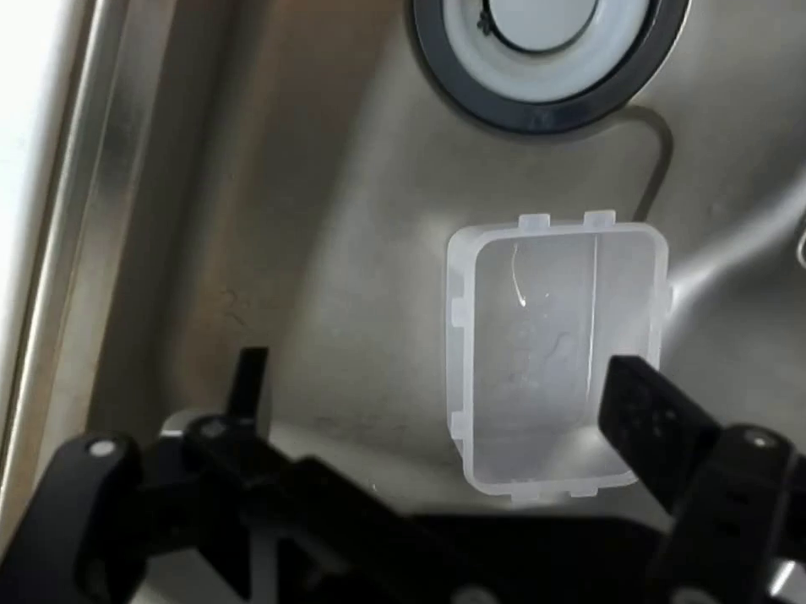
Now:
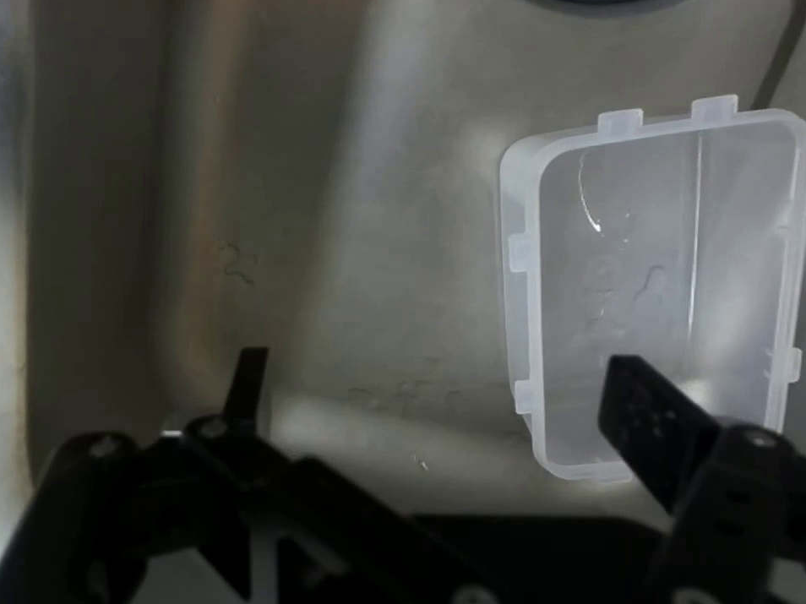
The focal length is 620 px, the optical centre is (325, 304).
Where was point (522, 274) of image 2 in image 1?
[460, 329]
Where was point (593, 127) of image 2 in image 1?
[515, 224]
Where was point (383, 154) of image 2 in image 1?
[359, 229]
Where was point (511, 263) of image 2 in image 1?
[453, 319]
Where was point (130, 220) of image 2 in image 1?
[161, 263]
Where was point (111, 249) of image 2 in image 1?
[149, 283]
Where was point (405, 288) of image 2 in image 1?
[368, 337]
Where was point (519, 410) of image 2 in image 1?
[453, 435]
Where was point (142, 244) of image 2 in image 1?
[162, 283]
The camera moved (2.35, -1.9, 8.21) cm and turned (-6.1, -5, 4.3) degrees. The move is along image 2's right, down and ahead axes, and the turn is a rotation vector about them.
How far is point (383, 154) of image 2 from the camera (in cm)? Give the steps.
Same point in image 1: (359, 229)
Lens distortion: small
Corrected for the turn = (359, 229) rotated by (6.1, 5, -4.3) degrees = (406, 155)
Disparity in x = 406 - 383 = 23 px
Pixels from centre = 406 - 325 = 81 px
Depth = (focal length · move right - pixels from centre · move ahead) / disparity = (620 · 2.35 - 81 · 8.21) / 23 = (1457 - 665.01) / 23 = 791.99 / 23 = 34.4 cm
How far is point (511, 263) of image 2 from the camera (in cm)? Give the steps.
Same point in image 1: (453, 319)
Lens distortion: small
Corrected for the turn = (453, 319) rotated by (6.1, 5, -4.3) degrees = (510, 241)
Disparity in y = 241 - 263 = -22 px
Pixels from centre = 241 - 304 = -63 px
Depth = (focal length · move down - pixels from centre · move ahead) / disparity = (620 · (-1.9) - (-63) · 8.21) / (-22) = (-1178 - (-517.23)) / (-22) = -660.77 / (-22) = 30.0 cm
